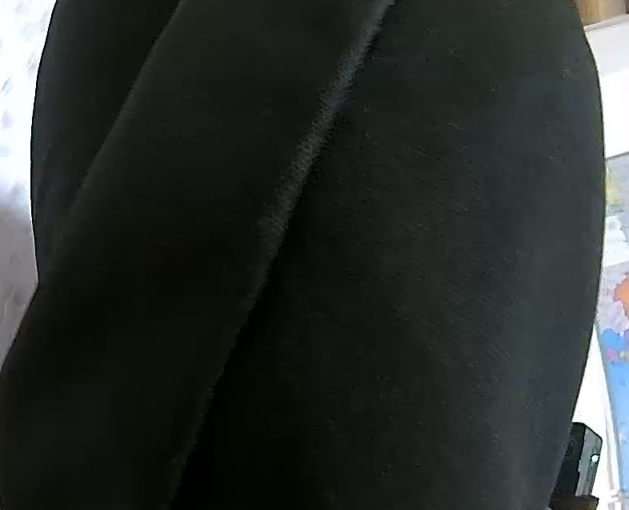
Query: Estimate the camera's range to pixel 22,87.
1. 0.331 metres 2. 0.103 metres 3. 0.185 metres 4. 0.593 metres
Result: 1
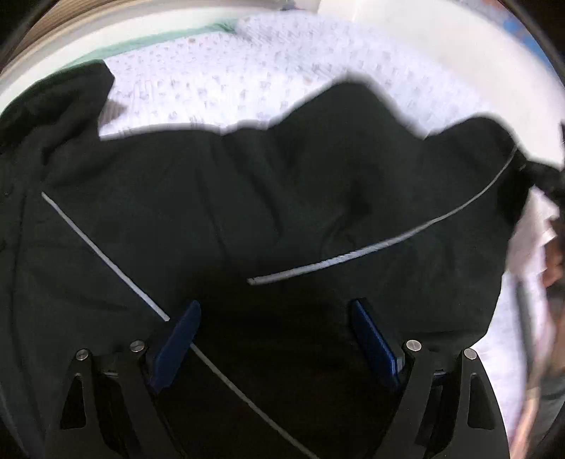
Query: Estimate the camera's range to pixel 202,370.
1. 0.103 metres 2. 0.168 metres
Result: 1
